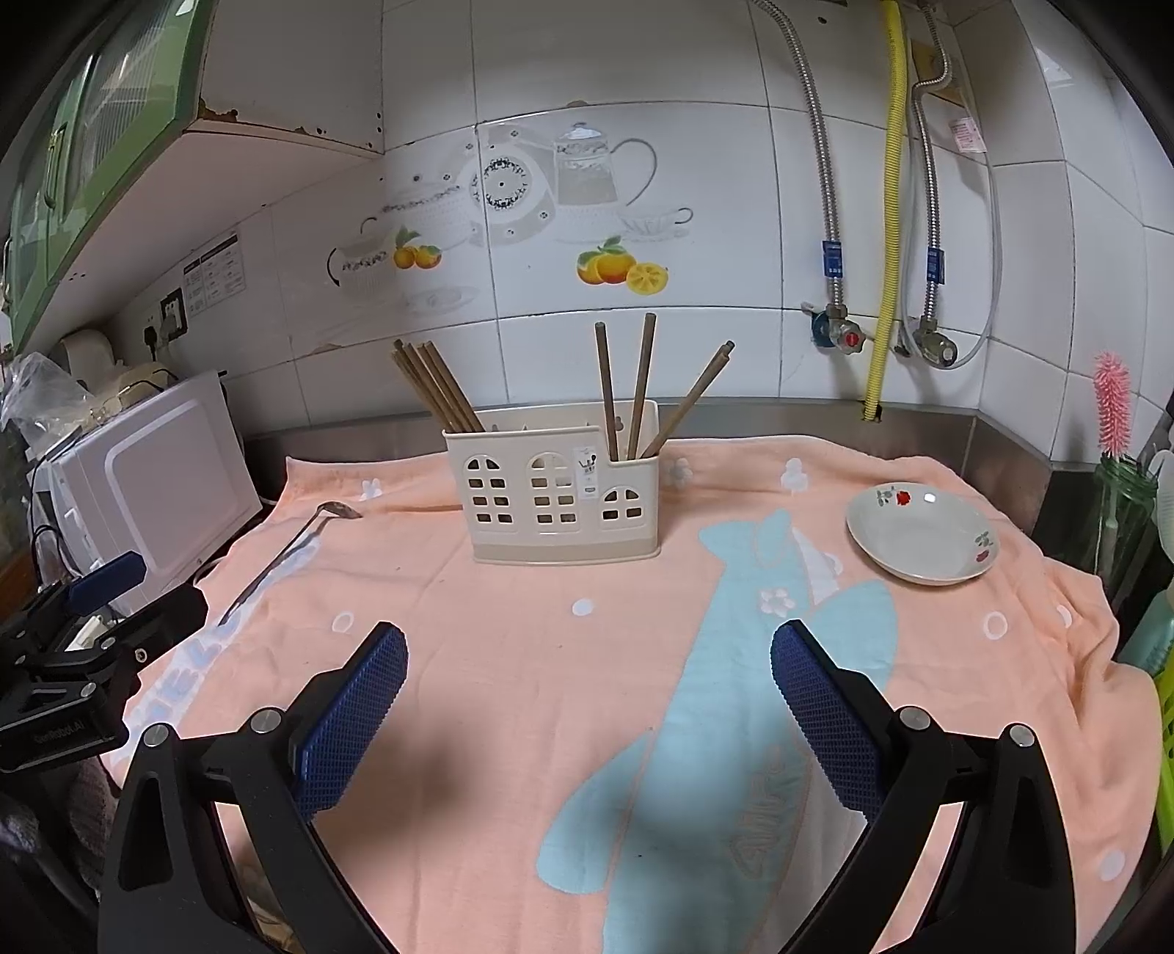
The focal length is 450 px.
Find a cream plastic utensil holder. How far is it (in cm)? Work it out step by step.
Position in the image: (540, 488)
Edge pixels: (459, 492), (658, 477)
Size in pixels = √((658 - 459)² + (492 - 477)²) = 200 px
Actual size ≈ 18.7 cm
Depth = focal length · actual size / size in pixels = 450 · 18.7 / 200 = 42.1 cm
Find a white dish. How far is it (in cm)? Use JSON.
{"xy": [919, 531], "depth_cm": 40.4}
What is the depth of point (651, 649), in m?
0.340
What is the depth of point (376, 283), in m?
0.479
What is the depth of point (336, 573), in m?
0.436
